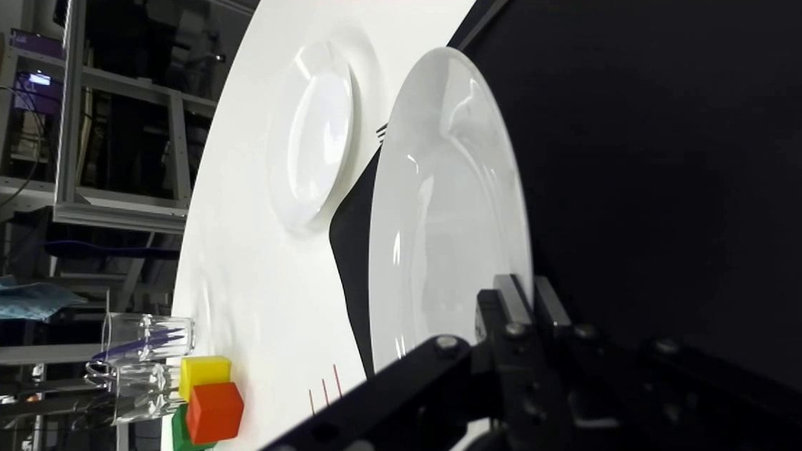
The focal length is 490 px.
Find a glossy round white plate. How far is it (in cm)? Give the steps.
Location: (309, 134)
Endpoints: (292, 228), (325, 42)
Size in the image = √((325 − 292)² + (228 − 42)²) = 189 px
Real size ≈ 18.7 cm
Distance from the camera = focal length × real size / size in the image = 490 × 18.7 / 189 = 48.5 cm
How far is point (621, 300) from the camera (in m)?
0.227
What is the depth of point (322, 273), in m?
0.462
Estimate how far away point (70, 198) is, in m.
1.272
